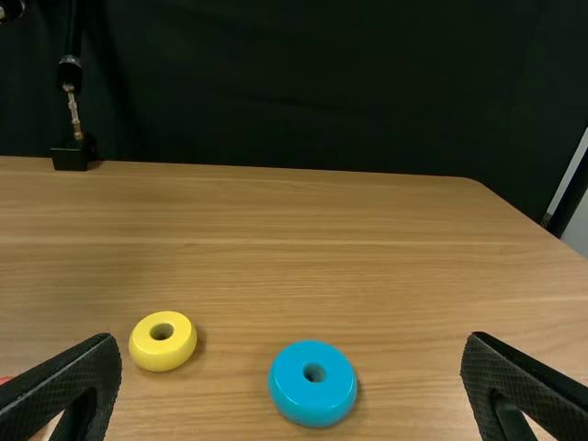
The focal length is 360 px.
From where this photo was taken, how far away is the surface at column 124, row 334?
That's 28.7 centimetres.

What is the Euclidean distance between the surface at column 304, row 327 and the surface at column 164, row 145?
It's about 49.1 centimetres.

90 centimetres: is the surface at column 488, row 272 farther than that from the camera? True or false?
False

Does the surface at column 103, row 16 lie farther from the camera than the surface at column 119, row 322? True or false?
True

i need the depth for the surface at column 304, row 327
Its depth is about 31.3 centimetres.

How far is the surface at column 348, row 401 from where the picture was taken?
Close to 23.7 centimetres.

